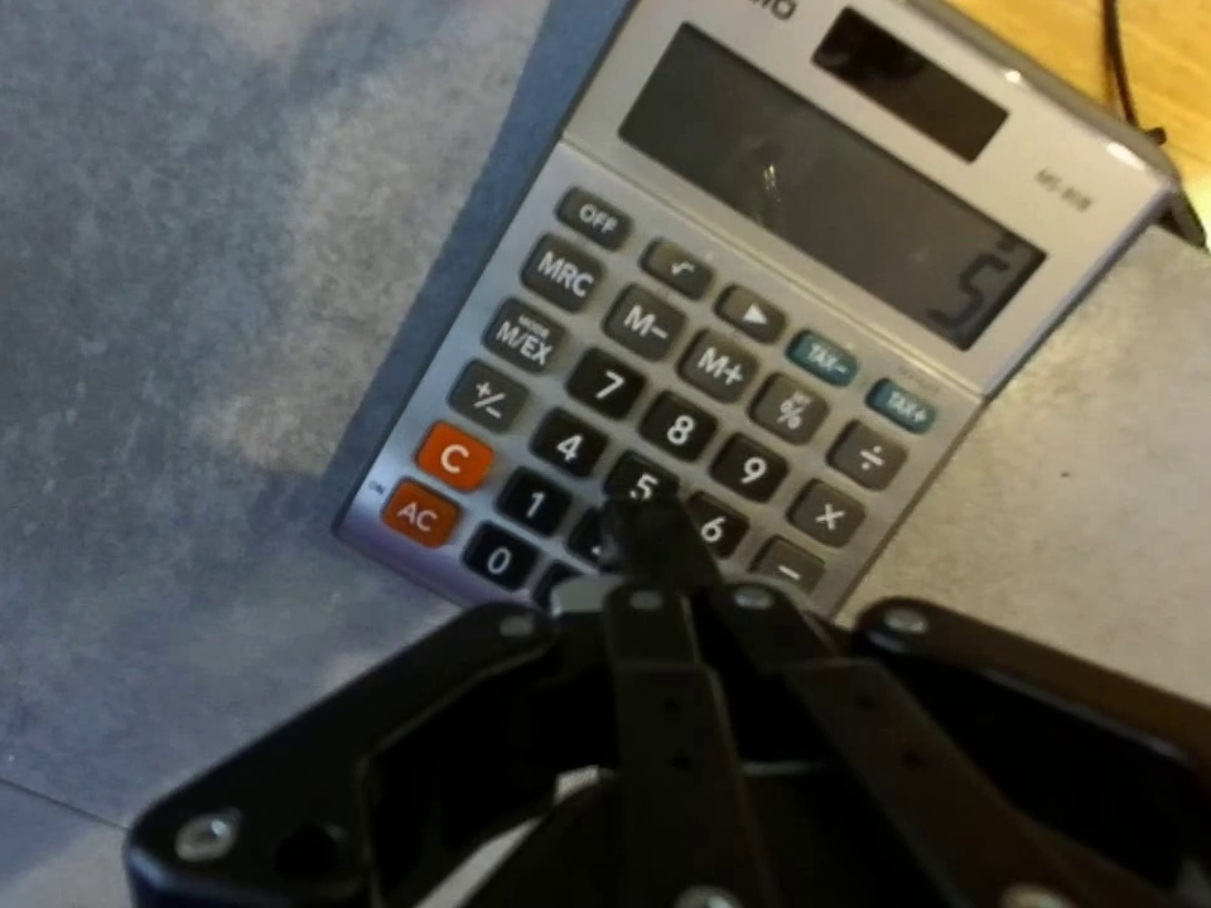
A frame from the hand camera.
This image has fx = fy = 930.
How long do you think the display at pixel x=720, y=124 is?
It's 8.3 cm long.
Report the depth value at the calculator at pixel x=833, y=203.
17.8 cm or so.
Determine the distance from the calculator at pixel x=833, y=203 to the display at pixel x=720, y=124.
My estimate is 2.7 cm.
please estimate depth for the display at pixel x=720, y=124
Looks like 17.5 cm.
